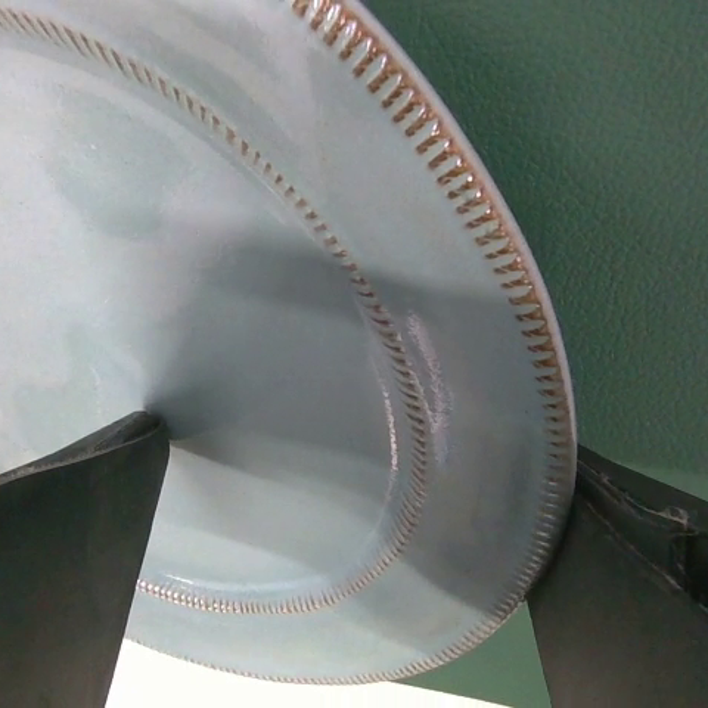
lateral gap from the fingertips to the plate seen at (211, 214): left: 0.9 inches
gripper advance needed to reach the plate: 0.3 inches
